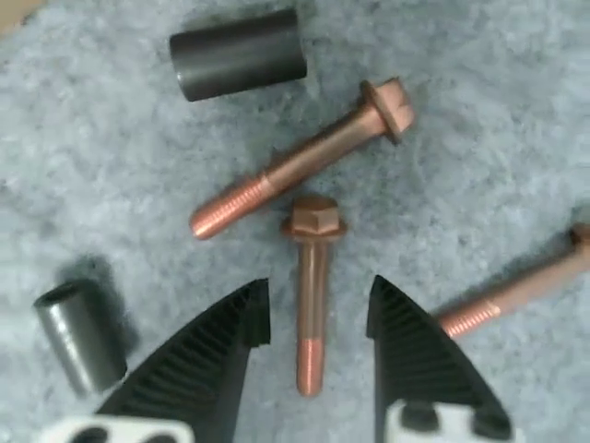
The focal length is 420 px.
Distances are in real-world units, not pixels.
Operator: How far is the point at 517,371 from the point at 386,276?
Robot: 2.7 inches.
Operator: How far off is the point at 103,227 from the point at 277,96?
Robot: 2.7 inches.
Operator: From where this photo was taken, how far away is the point at 517,371?
Robot: 6.4 inches.
Operator: Let me know the depth of the point at 566,427.
Robot: 6.9 inches.
Operator: What's the distance from my viewpoint to the point at 133,127?
Robot: 5.0 inches.
